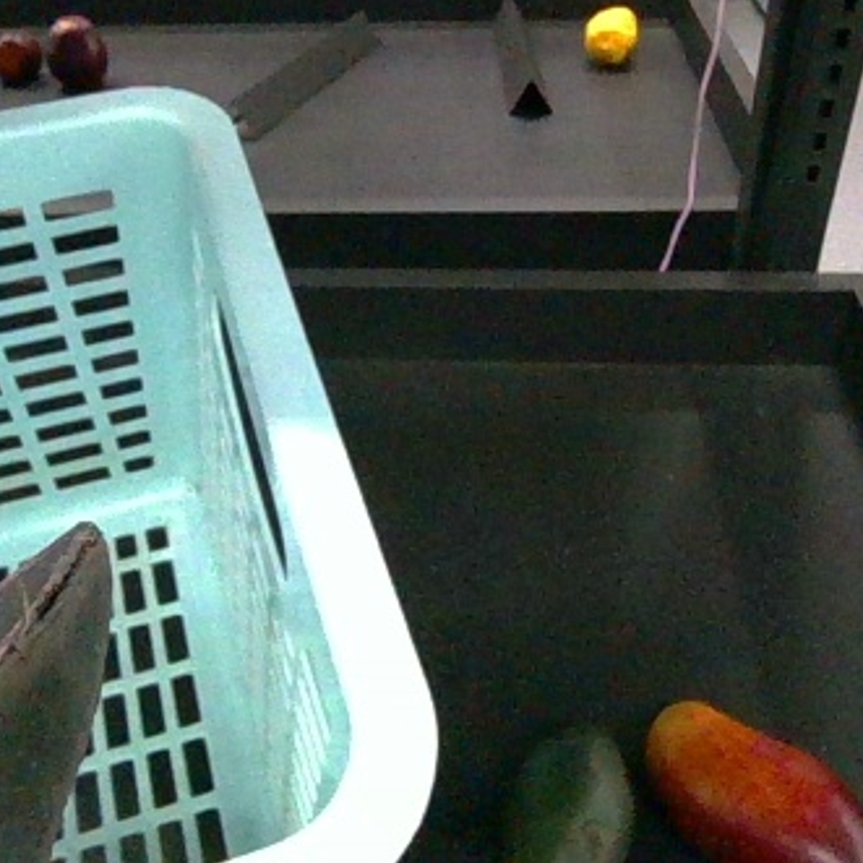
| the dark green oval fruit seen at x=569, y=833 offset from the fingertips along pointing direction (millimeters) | 211 |
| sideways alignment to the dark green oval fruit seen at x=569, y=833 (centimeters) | 4.4 to the right |
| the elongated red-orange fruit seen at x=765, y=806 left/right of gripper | right |
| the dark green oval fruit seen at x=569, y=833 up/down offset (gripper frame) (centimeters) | 35.1 down |
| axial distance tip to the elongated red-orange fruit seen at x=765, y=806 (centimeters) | 22.0 |
